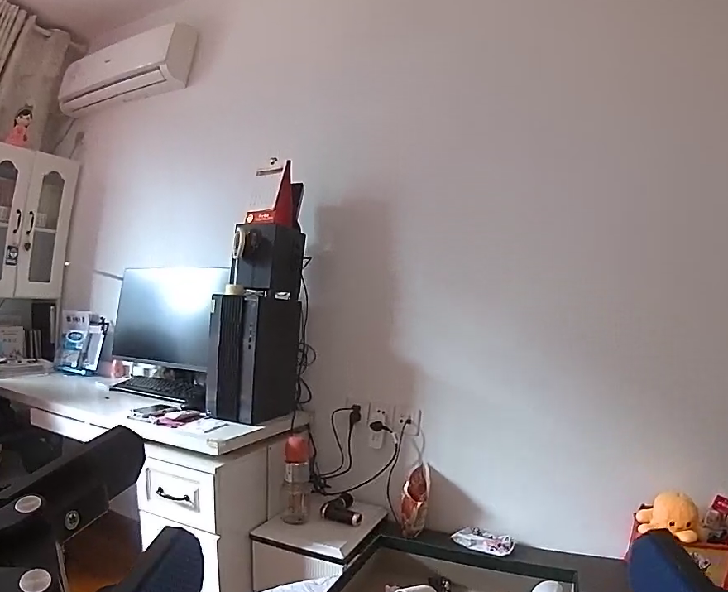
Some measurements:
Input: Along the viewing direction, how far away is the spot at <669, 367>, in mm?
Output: 1341 mm
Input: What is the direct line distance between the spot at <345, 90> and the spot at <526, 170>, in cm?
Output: 74 cm
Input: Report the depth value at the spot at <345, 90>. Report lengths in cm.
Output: 181 cm
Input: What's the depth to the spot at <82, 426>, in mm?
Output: 1366 mm
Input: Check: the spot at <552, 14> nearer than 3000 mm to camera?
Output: yes
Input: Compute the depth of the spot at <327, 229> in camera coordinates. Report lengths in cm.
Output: 177 cm
